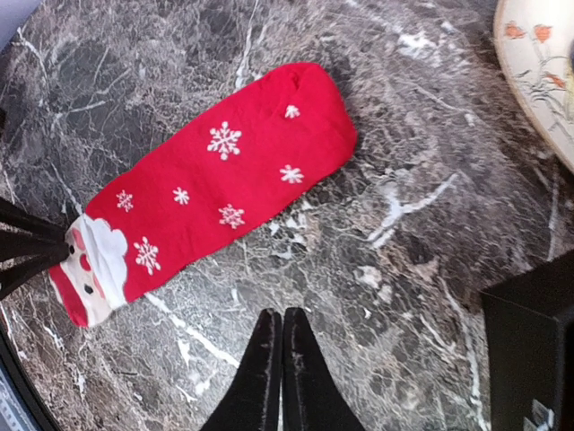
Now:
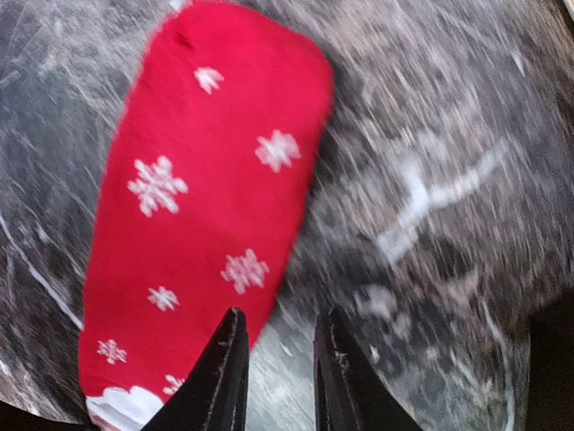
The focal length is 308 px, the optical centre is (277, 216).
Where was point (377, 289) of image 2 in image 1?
[368, 267]
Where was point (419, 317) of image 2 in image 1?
[397, 288]
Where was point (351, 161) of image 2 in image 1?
[353, 187]
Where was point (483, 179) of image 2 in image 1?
[439, 197]
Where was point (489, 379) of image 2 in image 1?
[453, 341]
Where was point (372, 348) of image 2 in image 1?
[365, 309]
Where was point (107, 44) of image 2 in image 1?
[188, 95]
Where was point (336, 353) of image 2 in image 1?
on the gripper
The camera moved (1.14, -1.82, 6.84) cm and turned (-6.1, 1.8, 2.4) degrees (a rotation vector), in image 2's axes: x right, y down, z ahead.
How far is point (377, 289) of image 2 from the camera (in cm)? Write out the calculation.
Match in image 1: (368, 267)
Lens distortion: small
Without the rotation = (368, 267) rotated by (6.1, -1.8, -2.4) degrees = (358, 230)
Shift in y = 230 − 289 = -59 px
Pixels from centre = 230 − 216 = 14 px
Depth = (focal length × move down − pixels from centre × move ahead) ÷ shift = (308 × (-1.82) − 14 × 6.84) ÷ (-59) = (-560.56 − 95.76) ÷ (-59) = -656.32 ÷ (-59) = 11.1 cm
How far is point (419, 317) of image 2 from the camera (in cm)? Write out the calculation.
Match in image 1: (397, 288)
Lens distortion: too large to triangulate
Depth ≈ 10.8 cm
